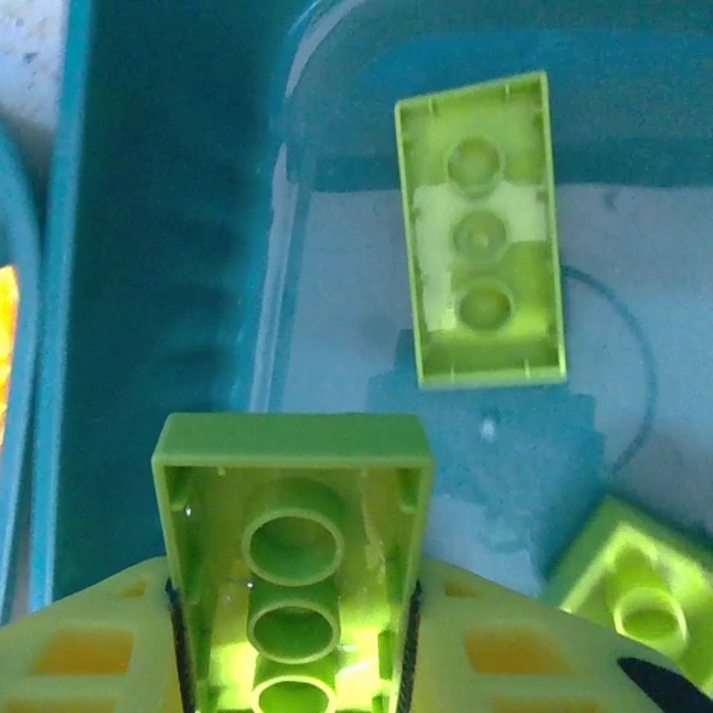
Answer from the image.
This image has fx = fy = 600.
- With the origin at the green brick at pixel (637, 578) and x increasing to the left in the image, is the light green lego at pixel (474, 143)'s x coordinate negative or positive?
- Positive.
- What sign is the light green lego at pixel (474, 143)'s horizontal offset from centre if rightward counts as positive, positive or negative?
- Positive.
